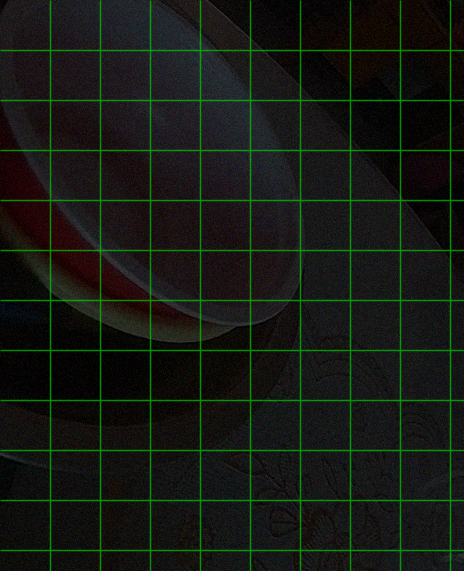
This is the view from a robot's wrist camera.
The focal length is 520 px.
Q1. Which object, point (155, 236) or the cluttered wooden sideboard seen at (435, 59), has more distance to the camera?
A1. The cluttered wooden sideboard seen at (435, 59) is more distant.

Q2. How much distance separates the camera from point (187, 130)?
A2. 0.182 m, roughly.

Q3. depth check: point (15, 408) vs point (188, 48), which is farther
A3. Farther: point (188, 48)

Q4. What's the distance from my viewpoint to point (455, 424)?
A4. About 0.405 m from the camera.

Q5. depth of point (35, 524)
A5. 0.145 m, roughly.

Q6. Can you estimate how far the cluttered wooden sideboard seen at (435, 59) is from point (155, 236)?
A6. Approximately 2.714 m.

